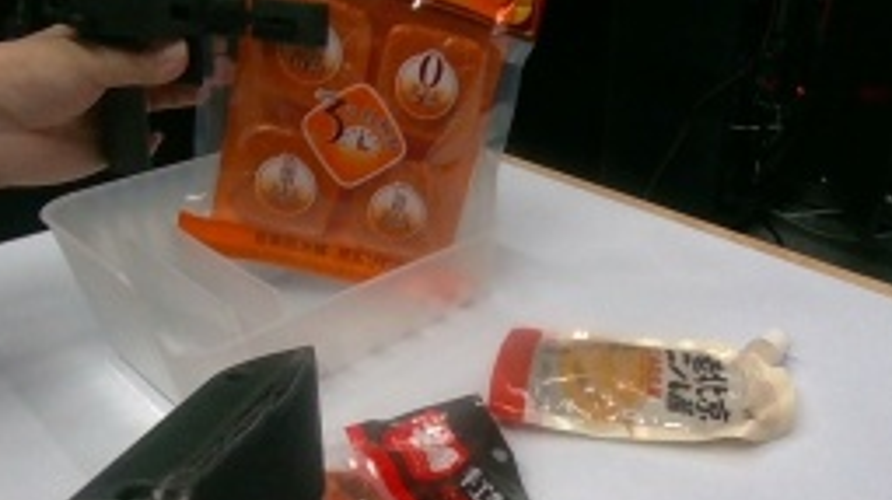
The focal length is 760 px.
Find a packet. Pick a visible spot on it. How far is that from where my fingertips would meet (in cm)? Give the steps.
Where the fingertips would meet: at (597, 403), depth ~ 11.2 cm
Packet: at (648, 389), depth ~ 40.5 cm
Ahead = object depth - fingertip depth = 40.5 - 11.2 = 29.3 cm
Right of the fingertips ~ 5.1 cm
Down from the fingertips ~ 1.0 cm
Distance = sqrt(ahead**2 + right**2 + down**2) = sqrt(29.3**2 + 5.1**2 + 1.0**2) = 29.8 cm
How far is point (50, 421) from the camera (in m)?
0.402
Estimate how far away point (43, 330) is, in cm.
47.4
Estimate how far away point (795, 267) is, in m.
0.555
